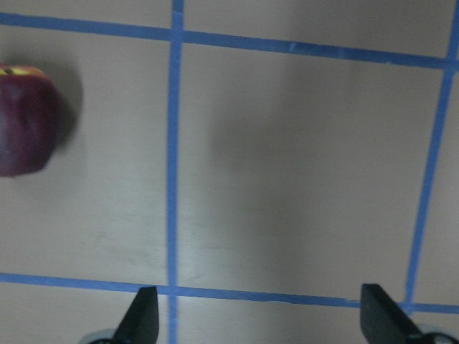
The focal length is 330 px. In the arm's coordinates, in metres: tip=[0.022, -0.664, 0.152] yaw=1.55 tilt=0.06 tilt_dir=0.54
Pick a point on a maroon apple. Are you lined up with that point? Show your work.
Maroon apple: at (25, 118)
Where the gripper would land: (239, 206)
Gap right in the picture ~ -0.157 m
Gap up in the picture ~ 0.086 m
Picture right, in the arm's axes = (cos(yaw), sin(yaw)) = (cos(1.55), sin(1.55)) = (0.021, 1.000)
Picture up, in the arm's axes = (-sin(yaw), cos(yaw)) = (-1.000, 0.021)
Move = gap right * picture right + gap up * picture up = -0.157 * (0.021, 1.000) + 0.086 * (-1.000, 0.021) = (-0.089, -0.155) m
Goal = tip + move = (0.022, -0.664) + (-0.089, -0.155) = (-0.067, -0.819) m
Length of the move = sqrt((-0.089)**2 + (-0.155)**2) = 0.179 m
Lined up (within 0.02 m)? 0.179 >= 0.02, so no
